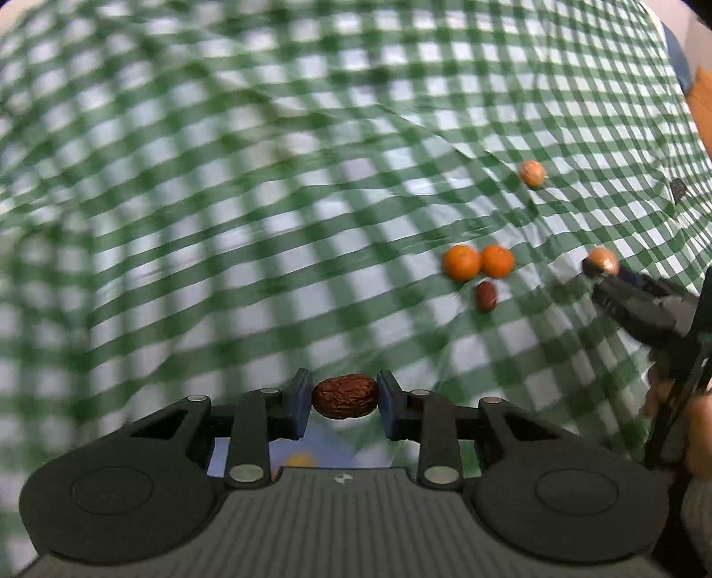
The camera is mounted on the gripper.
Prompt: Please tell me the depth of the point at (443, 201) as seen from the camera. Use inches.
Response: 15.2 in

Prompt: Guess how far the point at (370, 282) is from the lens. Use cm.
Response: 33.2 cm

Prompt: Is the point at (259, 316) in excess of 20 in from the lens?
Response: no

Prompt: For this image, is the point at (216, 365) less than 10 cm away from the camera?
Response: no

